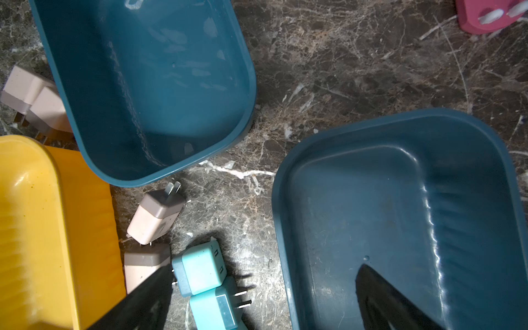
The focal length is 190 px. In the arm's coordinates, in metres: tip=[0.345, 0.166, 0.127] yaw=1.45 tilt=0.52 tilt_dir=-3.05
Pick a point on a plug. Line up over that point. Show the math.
Plug: pixel (217, 306)
Spot straight below the gripper: (274, 221)
Gap right in the picture: about -0.056 m
Gap up in the picture: about -0.076 m
Picture right, in the arm's axes = (cos(yaw), sin(yaw)) = (cos(1.45), sin(1.45)) = (0.121, 0.993)
Picture up, in the arm's axes = (-sin(yaw), cos(yaw)) = (-0.993, 0.121)
Move = gap right * picture right + gap up * picture up = -0.056 * (0.121, 0.993) + (-0.076) * (-0.993, 0.121) = (0.069, -0.065) m
Goal = tip + move = (0.345, 0.166) + (0.069, -0.065) = (0.414, 0.101) m
Distance to move = sqrt(0.069^2 + (-0.065)^2) = 0.095 m
Lined up to begin with (within 0.02 m)? 0.095 >= 0.02, so no
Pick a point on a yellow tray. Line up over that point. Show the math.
Yellow tray: pixel (59, 268)
Spot straight below the gripper: (274, 221)
Gap right in the picture: about -0.280 m
Gap up in the picture: about -0.067 m
Picture right, in the arm's axes = (cos(yaw), sin(yaw)) = (cos(1.45), sin(1.45)) = (0.121, 0.993)
Picture up, in the arm's axes = (-sin(yaw), cos(yaw)) = (-0.993, 0.121)
Move = gap right * picture right + gap up * picture up = -0.280 * (0.121, 0.993) + (-0.067) * (-0.993, 0.121) = (0.033, -0.286) m
Goal = tip + move = (0.345, 0.166) + (0.033, -0.286) = (0.378, -0.120) m
Distance to move = sqrt(0.033^2 + (-0.286)^2) = 0.288 m
Lined up to begin with (within 0.02 m)? 0.288 >= 0.02, so no
